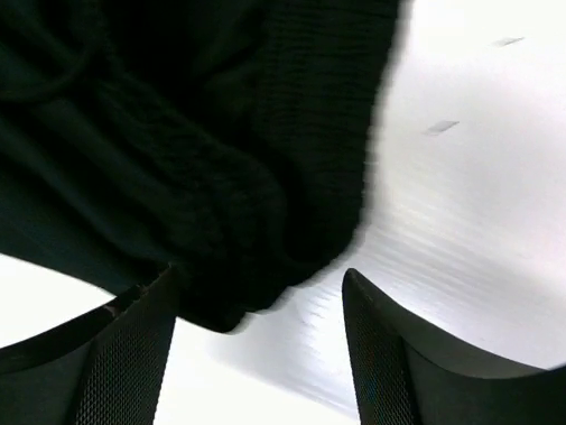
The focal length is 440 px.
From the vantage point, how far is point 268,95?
0.538 ft

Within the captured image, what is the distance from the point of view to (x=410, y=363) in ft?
0.240

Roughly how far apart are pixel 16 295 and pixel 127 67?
117mm

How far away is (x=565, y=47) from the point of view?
0.157 metres

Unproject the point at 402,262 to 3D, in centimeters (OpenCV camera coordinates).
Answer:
(5.0, 2.1, 18.2)

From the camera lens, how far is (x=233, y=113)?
0.169m

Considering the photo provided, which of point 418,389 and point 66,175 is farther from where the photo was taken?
point 66,175

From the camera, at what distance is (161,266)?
0.181 m

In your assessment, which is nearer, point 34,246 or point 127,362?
point 127,362

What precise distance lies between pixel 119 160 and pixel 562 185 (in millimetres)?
173

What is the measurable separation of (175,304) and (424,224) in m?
0.101

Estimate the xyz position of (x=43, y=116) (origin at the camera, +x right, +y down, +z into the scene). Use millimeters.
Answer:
(-96, -38, 173)

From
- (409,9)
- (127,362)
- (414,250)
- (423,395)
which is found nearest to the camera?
(423,395)

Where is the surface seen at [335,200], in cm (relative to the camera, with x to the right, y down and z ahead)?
(2.1, -0.5, 17.3)

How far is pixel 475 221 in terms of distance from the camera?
176 mm

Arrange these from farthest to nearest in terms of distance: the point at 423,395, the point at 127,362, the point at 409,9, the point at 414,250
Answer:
1. the point at 414,250
2. the point at 409,9
3. the point at 127,362
4. the point at 423,395

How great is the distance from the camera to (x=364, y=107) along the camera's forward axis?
165mm

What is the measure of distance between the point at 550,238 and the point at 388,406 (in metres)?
0.129

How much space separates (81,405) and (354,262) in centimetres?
12.7

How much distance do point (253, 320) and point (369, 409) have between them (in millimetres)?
96

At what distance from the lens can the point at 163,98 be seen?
0.546 feet

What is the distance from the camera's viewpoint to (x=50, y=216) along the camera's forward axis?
0.581 feet

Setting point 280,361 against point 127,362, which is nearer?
point 127,362
